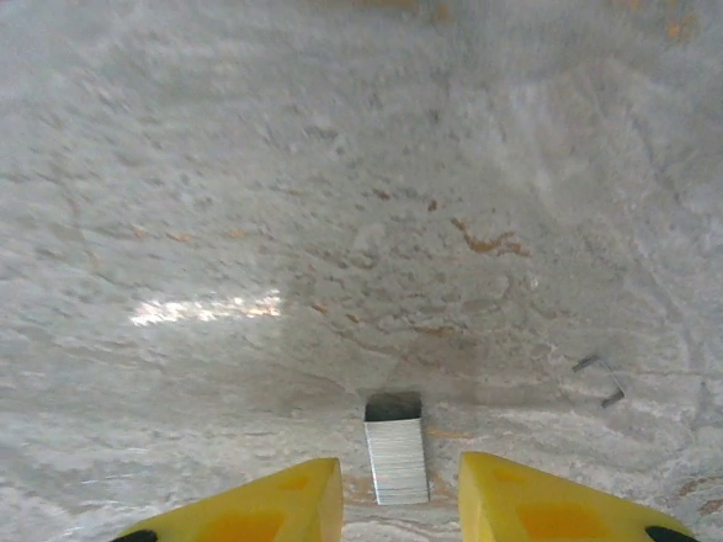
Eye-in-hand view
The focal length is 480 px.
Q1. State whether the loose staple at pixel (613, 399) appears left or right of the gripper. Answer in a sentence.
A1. The loose staple at pixel (613, 399) lies to the gripper's right.

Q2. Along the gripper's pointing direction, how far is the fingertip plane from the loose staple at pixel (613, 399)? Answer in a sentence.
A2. Along the tool axis, the loose staple at pixel (613, 399) sits beyond the tool tip by 0.7 in.

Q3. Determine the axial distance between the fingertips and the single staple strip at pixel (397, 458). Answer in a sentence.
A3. The remaining forward travel before the fingers are even with the single staple strip at pixel (397, 458) is 0.6 in.

